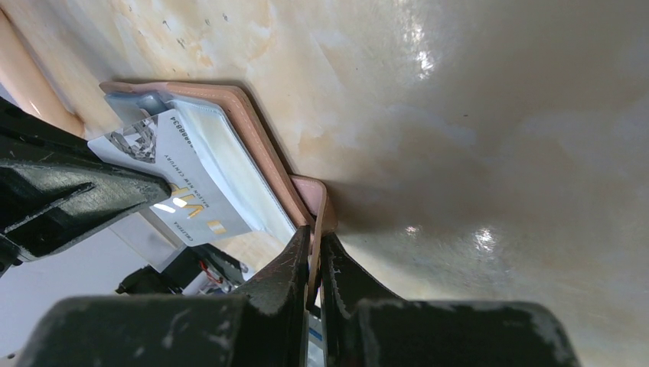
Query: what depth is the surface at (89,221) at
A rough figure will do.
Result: 18 centimeters
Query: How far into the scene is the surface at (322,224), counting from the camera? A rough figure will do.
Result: 12 centimeters
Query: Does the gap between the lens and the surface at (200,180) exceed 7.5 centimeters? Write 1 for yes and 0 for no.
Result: 1
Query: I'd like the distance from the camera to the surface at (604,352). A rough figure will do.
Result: 9 centimeters
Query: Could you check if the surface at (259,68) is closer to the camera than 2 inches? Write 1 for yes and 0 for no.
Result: 0
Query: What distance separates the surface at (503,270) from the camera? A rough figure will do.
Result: 9 centimeters
